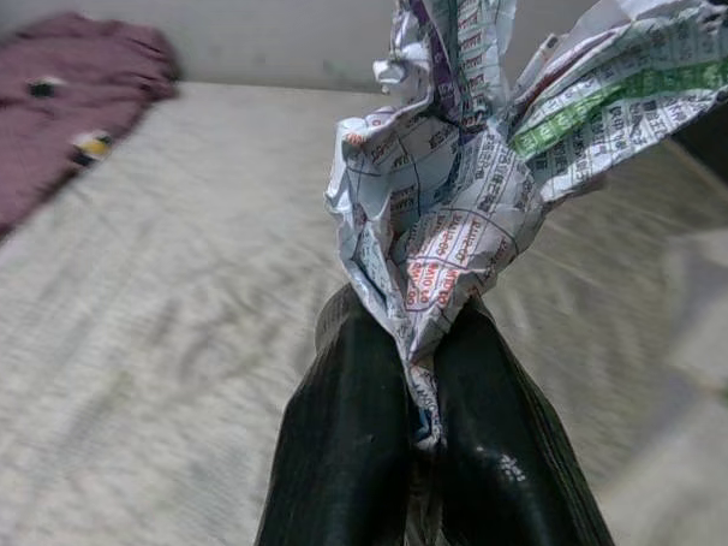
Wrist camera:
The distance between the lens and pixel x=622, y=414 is 54.2 cm.
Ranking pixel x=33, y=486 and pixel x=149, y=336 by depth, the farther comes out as pixel x=149, y=336.
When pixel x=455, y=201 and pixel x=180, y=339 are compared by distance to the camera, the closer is pixel x=455, y=201.
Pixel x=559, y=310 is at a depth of 66.8 cm.
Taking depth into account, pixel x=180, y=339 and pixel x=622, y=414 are 51.8 cm apart.
